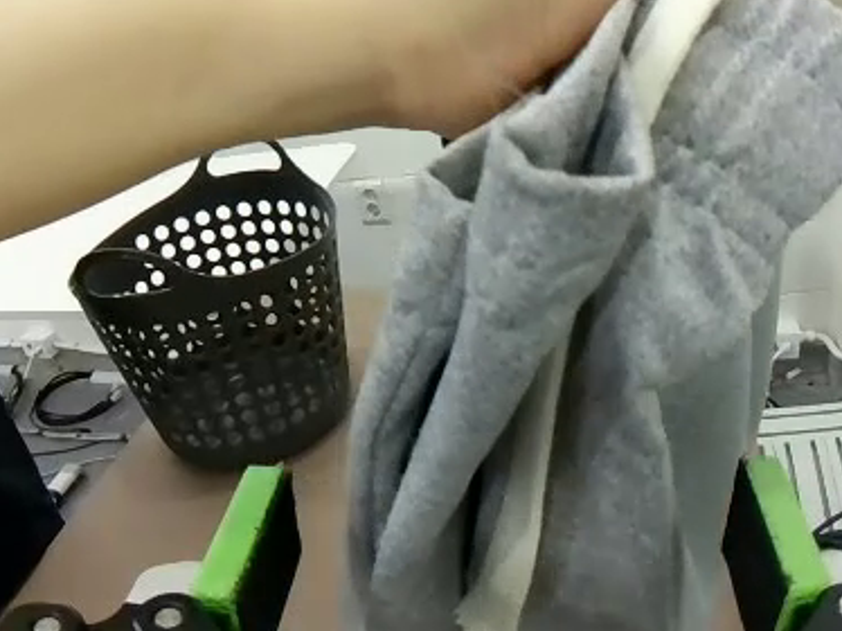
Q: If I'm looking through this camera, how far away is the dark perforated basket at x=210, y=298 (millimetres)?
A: 614 millimetres
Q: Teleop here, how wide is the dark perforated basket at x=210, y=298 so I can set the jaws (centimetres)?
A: 21.4 centimetres
